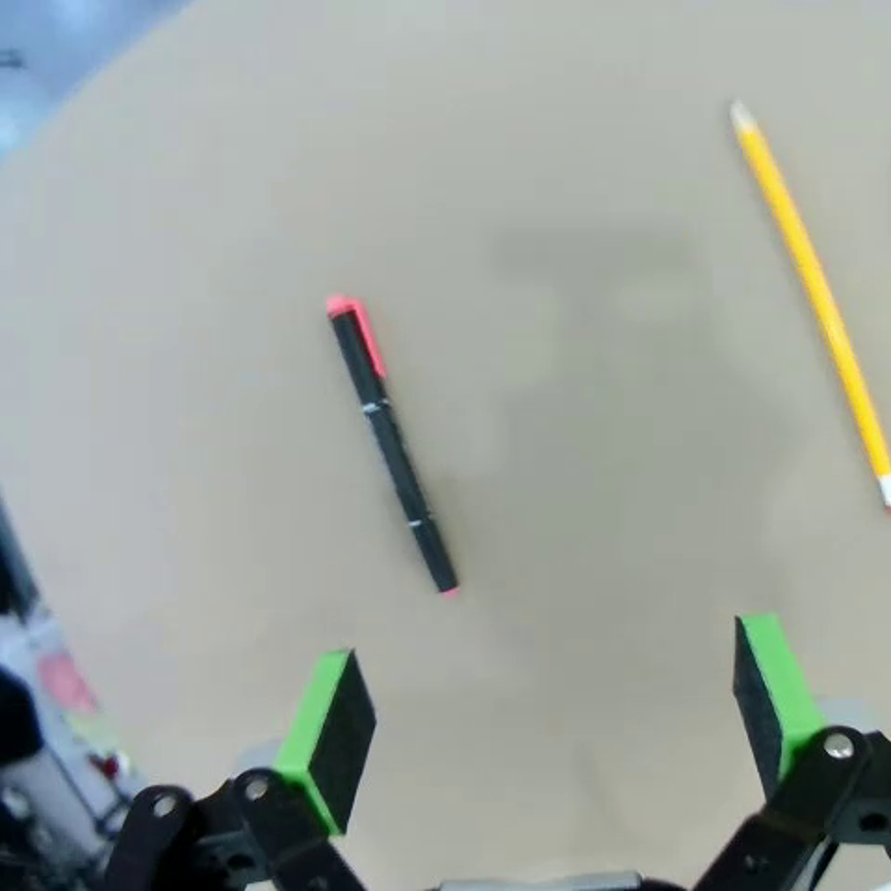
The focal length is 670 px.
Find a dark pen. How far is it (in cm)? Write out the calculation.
Location: (346, 314)
Opposite edges: (341, 298), (442, 591)
Apparent size = √((442 − 341)² + (591 − 298)²) = 310 px
Real size ≈ 13.3 cm
Depth = focal length × real size / apparent size = 670 × 13.3 / 310 = 28.7 cm
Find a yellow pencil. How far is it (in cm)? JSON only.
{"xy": [754, 147], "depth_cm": 24.5}
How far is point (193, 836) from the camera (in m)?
0.086
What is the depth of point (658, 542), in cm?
27.9
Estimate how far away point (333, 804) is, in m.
0.106
